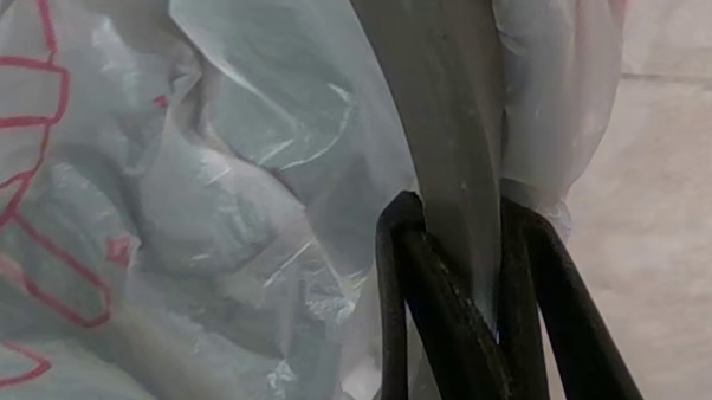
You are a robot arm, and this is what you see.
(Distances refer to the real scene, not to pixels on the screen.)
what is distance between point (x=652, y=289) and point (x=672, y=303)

2 centimeters.

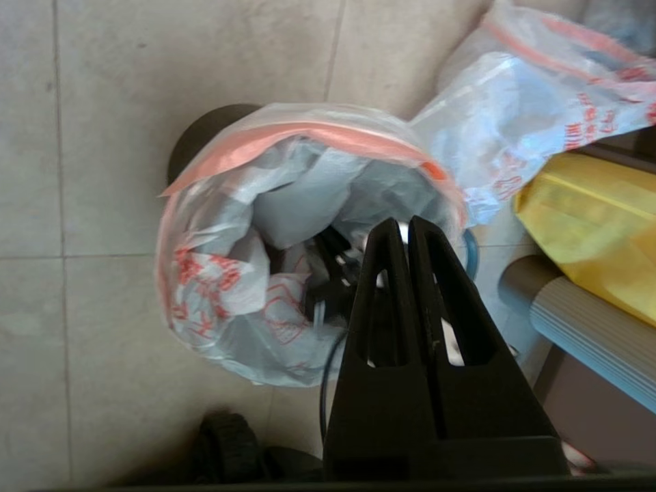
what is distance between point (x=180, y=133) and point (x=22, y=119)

15 centimeters.

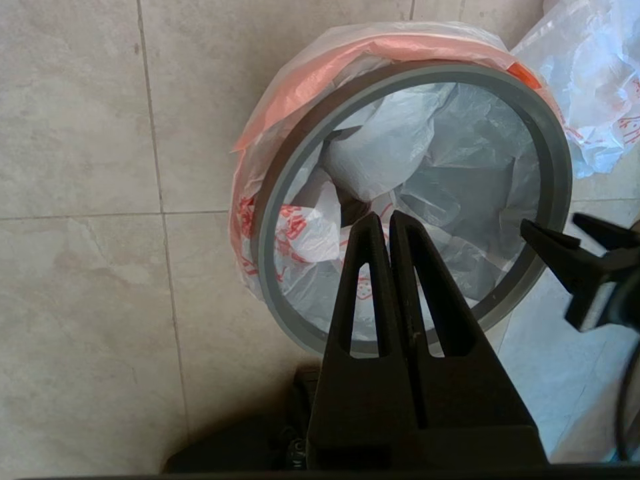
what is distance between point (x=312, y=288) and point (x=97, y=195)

34 centimeters.

